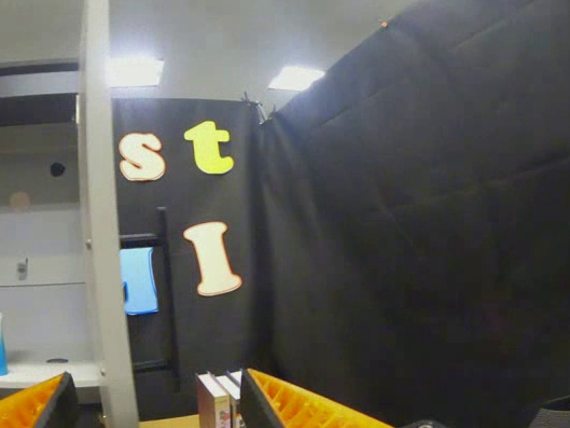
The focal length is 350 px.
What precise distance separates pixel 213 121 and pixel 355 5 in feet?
5.632

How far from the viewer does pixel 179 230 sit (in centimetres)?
123.9

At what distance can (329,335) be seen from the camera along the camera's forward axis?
3.530 ft

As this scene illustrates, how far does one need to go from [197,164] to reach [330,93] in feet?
1.973

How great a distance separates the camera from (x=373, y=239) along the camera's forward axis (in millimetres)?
985

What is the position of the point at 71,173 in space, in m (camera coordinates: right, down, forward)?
(-0.494, -0.119, 0.718)

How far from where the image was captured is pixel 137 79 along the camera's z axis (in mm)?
2677

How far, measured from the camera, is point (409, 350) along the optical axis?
81.9 cm

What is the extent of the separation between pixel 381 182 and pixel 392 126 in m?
0.178

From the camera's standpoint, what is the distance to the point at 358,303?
3.291 feet

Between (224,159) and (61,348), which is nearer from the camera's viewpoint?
(61,348)

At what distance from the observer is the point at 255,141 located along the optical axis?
149.4 cm

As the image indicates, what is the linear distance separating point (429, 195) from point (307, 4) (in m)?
2.058

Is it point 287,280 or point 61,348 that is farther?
point 287,280

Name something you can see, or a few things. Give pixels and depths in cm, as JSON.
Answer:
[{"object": "blue cloth", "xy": [140, 280], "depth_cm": 112.1}]

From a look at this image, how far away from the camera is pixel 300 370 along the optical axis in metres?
1.154

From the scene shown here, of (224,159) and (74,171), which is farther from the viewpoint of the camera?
(224,159)

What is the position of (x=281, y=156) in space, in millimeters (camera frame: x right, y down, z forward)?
(-5, -256, 1390)
